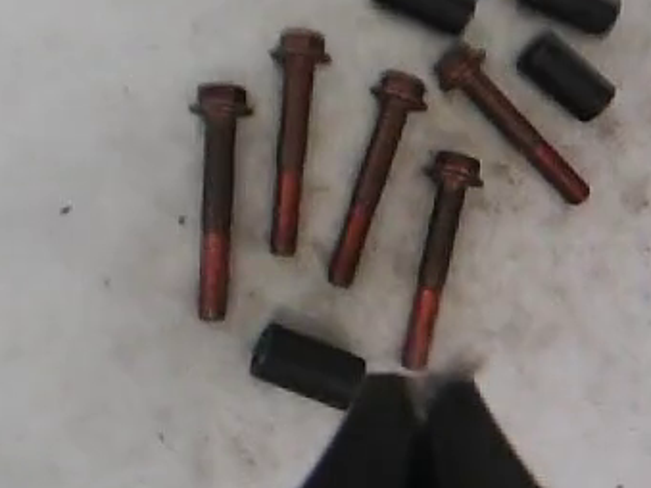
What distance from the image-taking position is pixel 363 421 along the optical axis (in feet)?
0.330

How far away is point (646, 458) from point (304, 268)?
14.7 centimetres

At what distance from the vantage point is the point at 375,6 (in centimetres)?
32.9

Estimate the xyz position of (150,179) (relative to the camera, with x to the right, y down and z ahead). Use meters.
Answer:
(-0.056, -0.021, 0.308)

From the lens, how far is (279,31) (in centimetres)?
32.0

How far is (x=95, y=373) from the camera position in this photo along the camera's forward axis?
30.3cm

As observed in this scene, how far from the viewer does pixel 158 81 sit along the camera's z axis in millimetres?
310

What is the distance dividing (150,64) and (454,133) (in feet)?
0.351

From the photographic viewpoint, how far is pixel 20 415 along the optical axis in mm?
298

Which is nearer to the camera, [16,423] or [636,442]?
[16,423]

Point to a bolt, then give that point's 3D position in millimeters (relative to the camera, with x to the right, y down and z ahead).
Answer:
(440, 256), at (39, 4, 321)

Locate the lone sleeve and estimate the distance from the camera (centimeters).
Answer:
(306, 364), 30.4 centimeters

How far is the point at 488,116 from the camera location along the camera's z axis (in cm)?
32.9

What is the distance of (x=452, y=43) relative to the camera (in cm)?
33.5

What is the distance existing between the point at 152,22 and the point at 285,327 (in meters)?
0.109

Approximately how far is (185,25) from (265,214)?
0.067 metres

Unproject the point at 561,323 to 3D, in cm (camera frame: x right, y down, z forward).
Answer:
(8.6, 2.9, 34.3)
